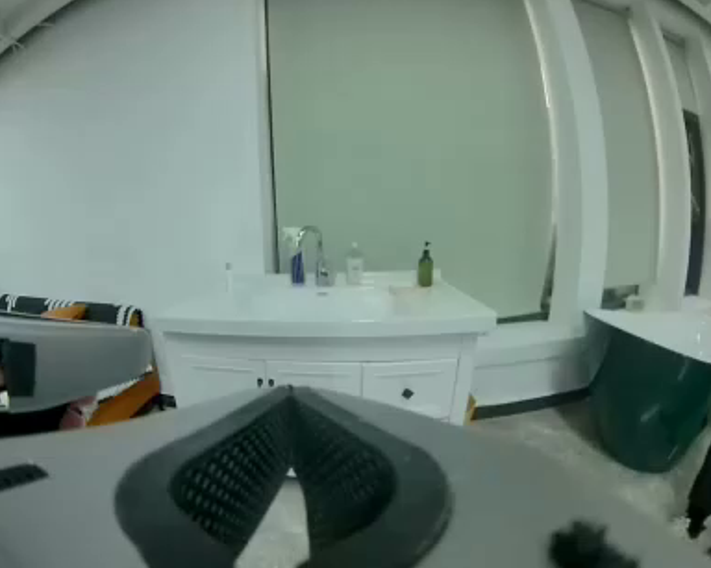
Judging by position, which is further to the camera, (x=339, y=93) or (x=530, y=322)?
(x=530, y=322)

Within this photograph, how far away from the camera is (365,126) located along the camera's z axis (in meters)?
1.249

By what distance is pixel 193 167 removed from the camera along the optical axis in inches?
41.55

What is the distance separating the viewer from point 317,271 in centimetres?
115.5

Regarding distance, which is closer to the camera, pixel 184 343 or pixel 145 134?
pixel 184 343

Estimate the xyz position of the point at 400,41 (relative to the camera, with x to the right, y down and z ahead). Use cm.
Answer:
(29.6, -123.5, 115.8)

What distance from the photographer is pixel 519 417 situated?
147.2cm

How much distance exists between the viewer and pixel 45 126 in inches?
35.33

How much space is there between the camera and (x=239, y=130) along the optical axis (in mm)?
1040

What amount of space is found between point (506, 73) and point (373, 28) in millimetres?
777

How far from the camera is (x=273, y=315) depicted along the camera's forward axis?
2.583 feet

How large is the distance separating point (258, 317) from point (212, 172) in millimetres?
754

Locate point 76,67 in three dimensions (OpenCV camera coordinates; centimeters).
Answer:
(-161.2, -128.5, 83.7)

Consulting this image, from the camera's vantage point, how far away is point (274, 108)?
1.171 meters

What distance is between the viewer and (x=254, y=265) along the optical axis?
3.905ft

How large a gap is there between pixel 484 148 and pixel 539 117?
0.448m

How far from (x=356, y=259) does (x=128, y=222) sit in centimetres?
115.6

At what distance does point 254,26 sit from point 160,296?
144.6 cm

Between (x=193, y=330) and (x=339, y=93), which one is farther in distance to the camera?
(x=339, y=93)

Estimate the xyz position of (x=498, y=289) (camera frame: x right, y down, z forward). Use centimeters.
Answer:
(80.3, 4.2, 154.4)

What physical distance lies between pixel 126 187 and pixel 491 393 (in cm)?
219.7
